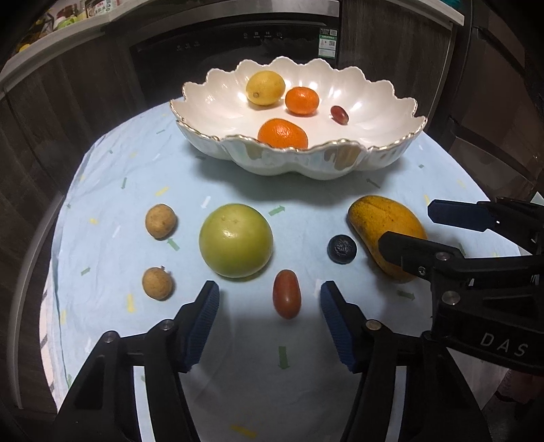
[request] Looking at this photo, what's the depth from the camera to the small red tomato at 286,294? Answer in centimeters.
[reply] 11.9
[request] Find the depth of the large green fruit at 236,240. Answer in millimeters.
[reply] 114
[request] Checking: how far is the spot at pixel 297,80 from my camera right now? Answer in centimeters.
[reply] 26.9
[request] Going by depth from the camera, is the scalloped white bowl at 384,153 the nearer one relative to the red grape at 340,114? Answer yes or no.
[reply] Yes.
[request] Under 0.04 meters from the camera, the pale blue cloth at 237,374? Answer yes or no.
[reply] No.
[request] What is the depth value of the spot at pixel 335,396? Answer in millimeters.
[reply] 92
